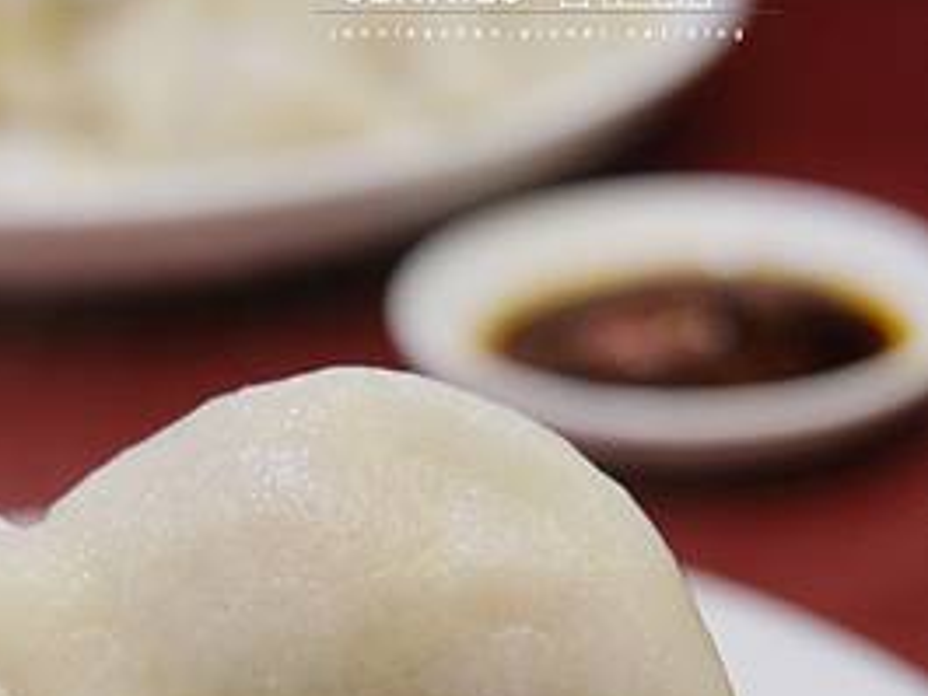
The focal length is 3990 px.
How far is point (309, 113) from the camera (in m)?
0.705
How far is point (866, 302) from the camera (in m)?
0.641
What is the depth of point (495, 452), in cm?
37.3
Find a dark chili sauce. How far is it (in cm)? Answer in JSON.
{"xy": [695, 330], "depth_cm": 63.8}
